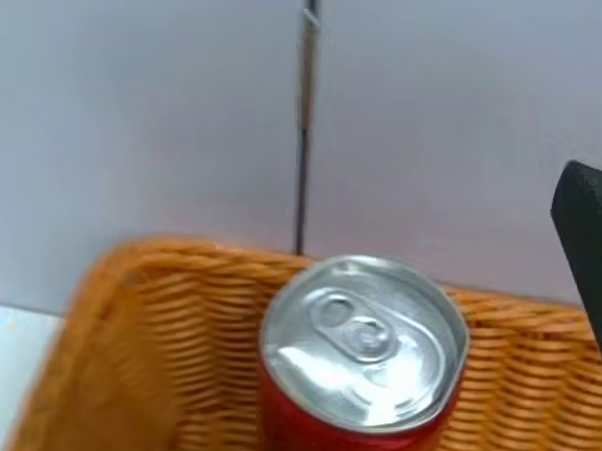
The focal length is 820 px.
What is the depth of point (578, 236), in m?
0.113
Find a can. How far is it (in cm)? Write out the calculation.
Position in the image: (361, 333)
Endpoints: (260, 401), (439, 439)
Size in the image = √((439 − 260)² + (439 − 401)²) = 183 px
Real size ≈ 5.2 cm
Depth = focal length × real size ÷ size in the image = 820 × 5.2 ÷ 183 = 23.3 cm
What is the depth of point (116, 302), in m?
0.329
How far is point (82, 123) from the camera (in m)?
0.312
